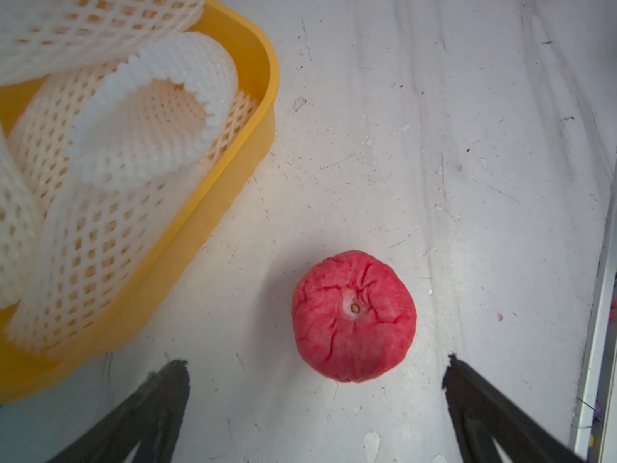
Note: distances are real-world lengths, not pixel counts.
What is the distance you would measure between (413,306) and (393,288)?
0.63 inches

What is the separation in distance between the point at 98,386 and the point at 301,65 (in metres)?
0.290

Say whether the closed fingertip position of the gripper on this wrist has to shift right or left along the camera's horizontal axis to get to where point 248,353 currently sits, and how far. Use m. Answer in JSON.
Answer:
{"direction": "left", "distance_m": 0.048}

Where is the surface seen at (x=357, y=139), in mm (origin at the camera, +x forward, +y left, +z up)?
(227, -44, 76)

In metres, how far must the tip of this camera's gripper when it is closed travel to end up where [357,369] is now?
0.042

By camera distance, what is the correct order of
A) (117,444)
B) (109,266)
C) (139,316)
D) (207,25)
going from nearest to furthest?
1. (117,444)
2. (109,266)
3. (139,316)
4. (207,25)

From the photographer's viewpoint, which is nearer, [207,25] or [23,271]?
[23,271]

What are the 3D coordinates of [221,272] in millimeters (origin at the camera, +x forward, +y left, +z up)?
(204, 66, -29)

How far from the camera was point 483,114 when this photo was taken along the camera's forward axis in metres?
0.231

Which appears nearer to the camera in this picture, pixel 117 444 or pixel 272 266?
pixel 117 444

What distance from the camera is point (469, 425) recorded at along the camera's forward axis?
8.4cm

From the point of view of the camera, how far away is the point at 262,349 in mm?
191

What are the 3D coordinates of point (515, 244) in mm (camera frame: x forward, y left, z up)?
(203, -169, -10)

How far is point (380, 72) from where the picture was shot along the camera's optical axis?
0.242 metres

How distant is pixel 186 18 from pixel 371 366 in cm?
22.9

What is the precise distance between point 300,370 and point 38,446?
177 mm

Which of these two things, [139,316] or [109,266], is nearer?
[109,266]

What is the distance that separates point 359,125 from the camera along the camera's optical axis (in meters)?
0.230

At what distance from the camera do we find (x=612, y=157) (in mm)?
219

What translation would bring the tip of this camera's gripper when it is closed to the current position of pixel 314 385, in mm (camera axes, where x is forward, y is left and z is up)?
(90, 1, -52)

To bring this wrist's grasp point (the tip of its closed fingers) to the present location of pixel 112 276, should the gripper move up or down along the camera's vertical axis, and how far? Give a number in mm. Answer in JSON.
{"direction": "up", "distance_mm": 27}

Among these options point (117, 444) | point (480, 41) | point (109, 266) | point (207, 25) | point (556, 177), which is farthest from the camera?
point (480, 41)

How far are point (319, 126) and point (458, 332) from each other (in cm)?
19.3

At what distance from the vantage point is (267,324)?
195mm

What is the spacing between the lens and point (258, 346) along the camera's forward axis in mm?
192

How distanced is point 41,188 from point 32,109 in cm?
4.8

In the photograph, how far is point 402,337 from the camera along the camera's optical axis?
134 mm
